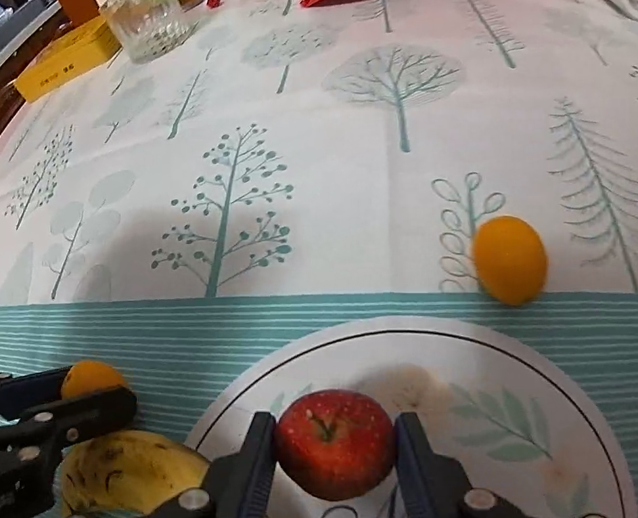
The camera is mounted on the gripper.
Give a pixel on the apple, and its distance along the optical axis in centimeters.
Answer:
column 334, row 443, 9.7 centimeters
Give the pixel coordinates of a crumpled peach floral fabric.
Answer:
Not in the image
